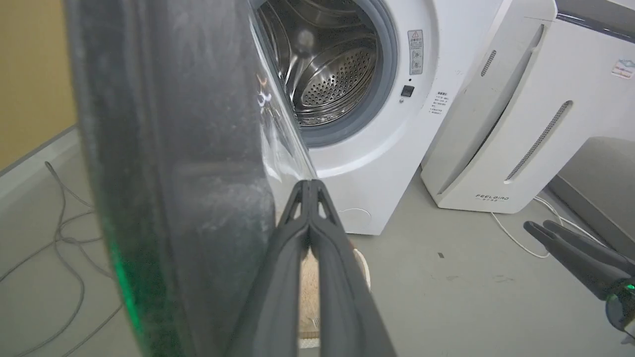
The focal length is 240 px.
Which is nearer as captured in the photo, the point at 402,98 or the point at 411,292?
the point at 402,98

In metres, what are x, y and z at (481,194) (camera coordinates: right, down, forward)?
(0.634, 0.085, 0.904)

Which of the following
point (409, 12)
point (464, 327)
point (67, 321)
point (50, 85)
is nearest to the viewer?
point (409, 12)

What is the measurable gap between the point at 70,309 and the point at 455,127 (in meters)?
1.222

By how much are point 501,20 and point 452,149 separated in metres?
0.429

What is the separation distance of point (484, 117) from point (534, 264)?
0.552 metres

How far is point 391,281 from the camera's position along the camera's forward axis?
683 millimetres

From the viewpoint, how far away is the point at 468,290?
701mm

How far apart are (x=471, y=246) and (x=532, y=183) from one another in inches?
13.31

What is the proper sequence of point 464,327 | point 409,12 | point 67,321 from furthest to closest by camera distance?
point 464,327 > point 67,321 > point 409,12

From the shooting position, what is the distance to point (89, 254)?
1.980ft

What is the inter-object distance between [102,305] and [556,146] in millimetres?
1338

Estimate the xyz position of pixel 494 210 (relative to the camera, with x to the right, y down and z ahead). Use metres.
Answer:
(0.738, 0.157, 0.972)

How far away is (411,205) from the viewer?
0.962 metres

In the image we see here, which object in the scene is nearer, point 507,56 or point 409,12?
point 409,12

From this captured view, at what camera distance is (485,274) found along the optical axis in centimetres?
75.3

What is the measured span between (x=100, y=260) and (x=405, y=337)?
2.562 feet

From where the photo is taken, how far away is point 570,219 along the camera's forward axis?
105.6 centimetres

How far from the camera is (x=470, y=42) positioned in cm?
42.6

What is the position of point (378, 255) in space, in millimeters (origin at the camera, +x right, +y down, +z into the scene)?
(197, 257, 746)

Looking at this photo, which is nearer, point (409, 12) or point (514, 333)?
point (409, 12)

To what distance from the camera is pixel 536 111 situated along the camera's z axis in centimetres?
67.6

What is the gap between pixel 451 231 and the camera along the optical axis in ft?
2.899
